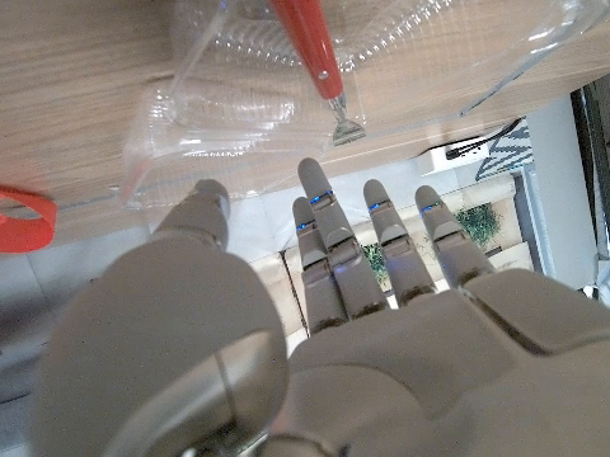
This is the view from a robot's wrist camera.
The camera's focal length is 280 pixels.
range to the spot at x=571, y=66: 0.299 m
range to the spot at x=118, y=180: 0.304 m
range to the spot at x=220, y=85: 0.174 m
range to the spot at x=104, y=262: 0.626 m
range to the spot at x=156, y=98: 0.172 m
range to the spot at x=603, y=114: 1.295 m
